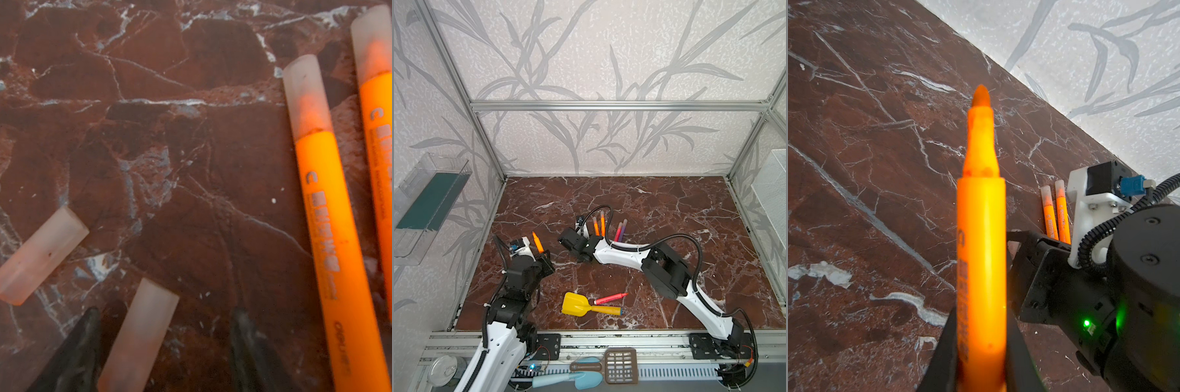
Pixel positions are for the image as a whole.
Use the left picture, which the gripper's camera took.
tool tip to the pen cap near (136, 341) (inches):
0.5
